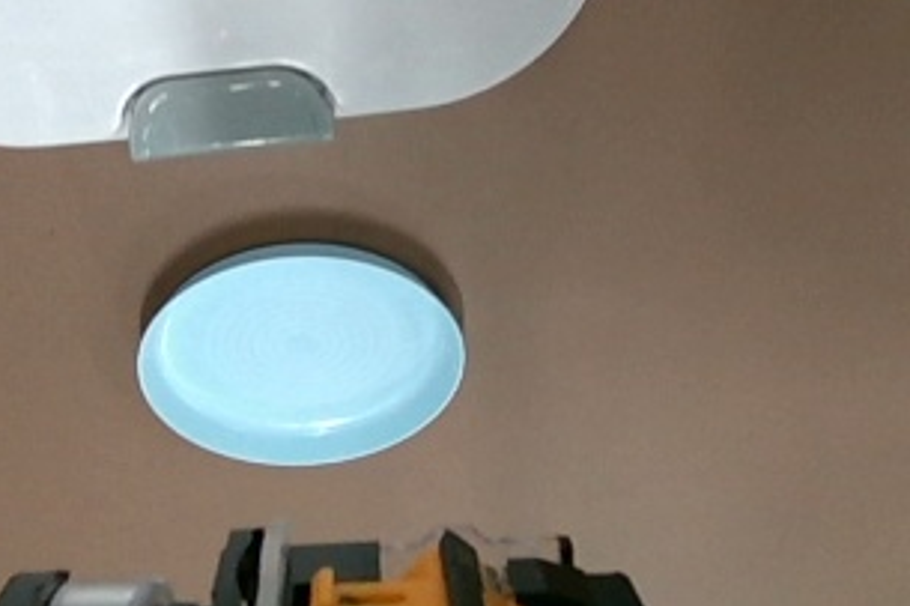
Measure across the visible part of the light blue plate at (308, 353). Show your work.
Physical size ≈ 18.3 cm
Edge pixels: (141, 355), (463, 355)
Size in the image = 463 − 141 = 322 px
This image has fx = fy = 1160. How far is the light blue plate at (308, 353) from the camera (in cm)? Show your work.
Depth = focal length × physical size / size in the image = 1160 × 18.3 / 322 = 65.9 cm
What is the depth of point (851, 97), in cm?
58.3
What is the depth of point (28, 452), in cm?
71.8
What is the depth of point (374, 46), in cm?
35.5
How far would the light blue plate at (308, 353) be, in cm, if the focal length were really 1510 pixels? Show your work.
Depth = focal length × physical size / size in the image = 1510 × 18.3 / 322 = 85.8 cm
